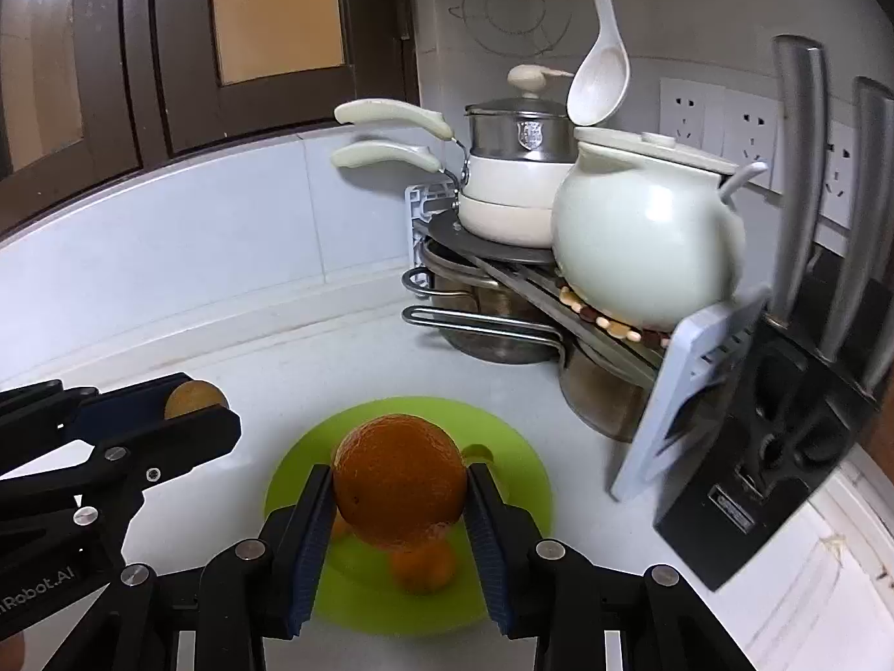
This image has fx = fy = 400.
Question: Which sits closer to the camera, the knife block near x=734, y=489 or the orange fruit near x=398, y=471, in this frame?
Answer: The orange fruit.

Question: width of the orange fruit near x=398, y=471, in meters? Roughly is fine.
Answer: 0.04 m.

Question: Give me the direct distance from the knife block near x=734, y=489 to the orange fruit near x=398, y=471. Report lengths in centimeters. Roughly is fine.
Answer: 24 cm.

